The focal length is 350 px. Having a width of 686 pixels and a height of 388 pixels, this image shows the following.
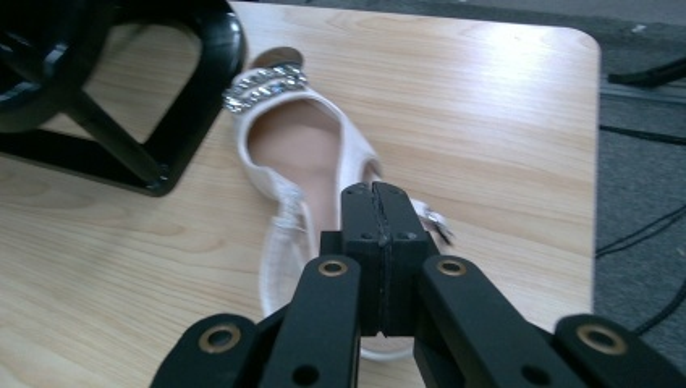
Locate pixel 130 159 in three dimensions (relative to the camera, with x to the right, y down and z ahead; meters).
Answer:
(-0.138, -0.022, 0.227)

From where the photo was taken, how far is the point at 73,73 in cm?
17.4

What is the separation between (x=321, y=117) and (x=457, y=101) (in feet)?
0.36

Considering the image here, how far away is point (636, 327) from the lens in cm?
83.1

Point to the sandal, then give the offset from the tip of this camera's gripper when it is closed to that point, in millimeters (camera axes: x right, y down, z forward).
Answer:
(303,149), offset (-33, -34, 103)

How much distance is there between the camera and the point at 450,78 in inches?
10.79

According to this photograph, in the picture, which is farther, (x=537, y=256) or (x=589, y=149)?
(x=589, y=149)

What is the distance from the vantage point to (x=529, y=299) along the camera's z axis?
0.620ft

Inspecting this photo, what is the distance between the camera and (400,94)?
0.27m

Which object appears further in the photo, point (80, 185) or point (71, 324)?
point (80, 185)

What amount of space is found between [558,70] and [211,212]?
27.7 centimetres

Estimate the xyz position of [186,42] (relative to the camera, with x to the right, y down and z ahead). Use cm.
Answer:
(-15.5, -15.0, 34.8)

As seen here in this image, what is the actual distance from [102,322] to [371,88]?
24.7cm

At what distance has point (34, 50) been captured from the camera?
16.3cm

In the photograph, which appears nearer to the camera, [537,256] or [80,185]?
[537,256]

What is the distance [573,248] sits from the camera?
0.652 feet

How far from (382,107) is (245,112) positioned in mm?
104

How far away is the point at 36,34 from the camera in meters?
0.17
